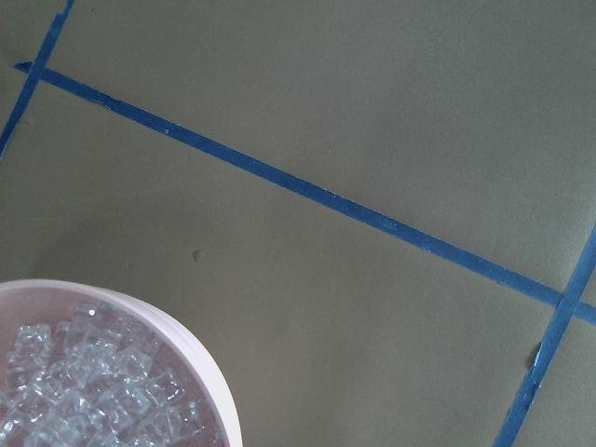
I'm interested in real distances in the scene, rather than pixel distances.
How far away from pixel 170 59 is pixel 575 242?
0.299m

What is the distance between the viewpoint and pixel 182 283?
299mm

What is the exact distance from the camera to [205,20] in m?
0.307

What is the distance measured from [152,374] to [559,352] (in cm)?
25.1

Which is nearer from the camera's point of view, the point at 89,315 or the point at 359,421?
the point at 89,315

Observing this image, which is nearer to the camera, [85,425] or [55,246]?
[85,425]

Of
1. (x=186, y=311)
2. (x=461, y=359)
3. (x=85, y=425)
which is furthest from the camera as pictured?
(x=186, y=311)

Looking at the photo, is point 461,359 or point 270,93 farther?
point 270,93

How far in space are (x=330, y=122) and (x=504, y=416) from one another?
22.0 cm

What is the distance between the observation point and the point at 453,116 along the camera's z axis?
11.16 inches

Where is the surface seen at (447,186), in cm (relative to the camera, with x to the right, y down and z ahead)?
(9.7, -2.3, 28.2)

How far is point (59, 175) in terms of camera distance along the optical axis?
1.029 feet

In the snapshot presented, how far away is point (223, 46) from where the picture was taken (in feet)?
0.998

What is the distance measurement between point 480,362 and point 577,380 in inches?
2.33

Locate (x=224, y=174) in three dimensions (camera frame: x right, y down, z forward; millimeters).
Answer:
(-52, -33, 299)

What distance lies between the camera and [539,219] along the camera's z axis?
0.274 meters

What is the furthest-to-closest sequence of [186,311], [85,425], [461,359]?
[186,311] > [461,359] > [85,425]

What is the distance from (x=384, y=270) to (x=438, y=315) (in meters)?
0.045

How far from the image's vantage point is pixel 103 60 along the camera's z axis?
314 millimetres

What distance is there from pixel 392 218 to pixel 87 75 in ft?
0.796

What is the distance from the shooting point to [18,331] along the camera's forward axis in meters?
0.265

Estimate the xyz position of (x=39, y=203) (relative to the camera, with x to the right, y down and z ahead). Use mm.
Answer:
(-190, -14, 314)

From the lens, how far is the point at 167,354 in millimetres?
255
